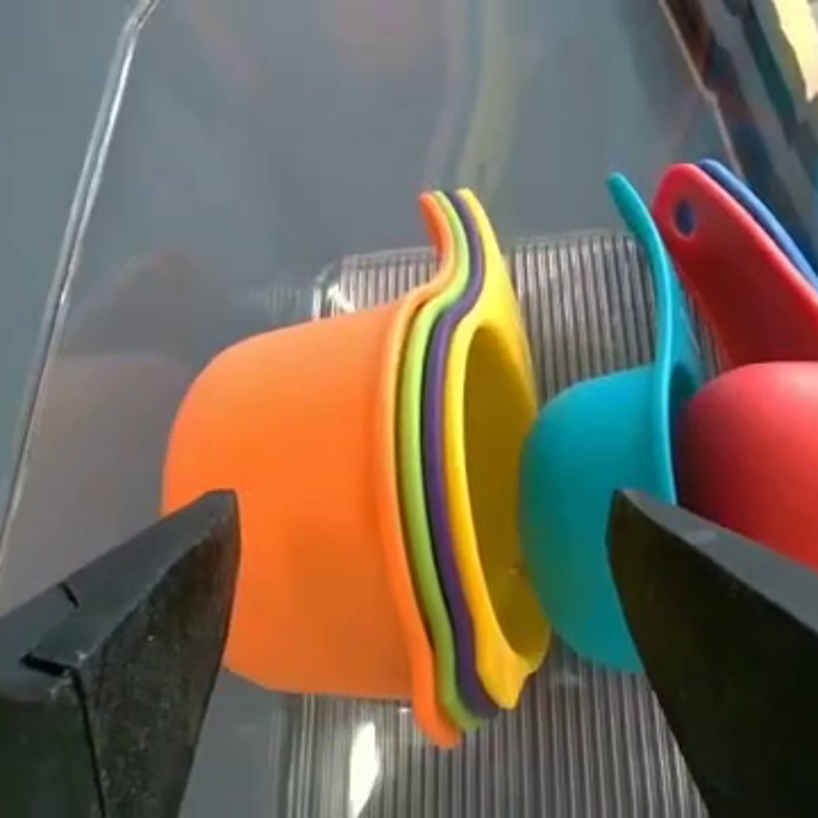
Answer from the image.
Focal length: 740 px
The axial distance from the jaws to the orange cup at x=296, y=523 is 0.01 metres.
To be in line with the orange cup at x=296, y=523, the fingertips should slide 0.02 metres left.
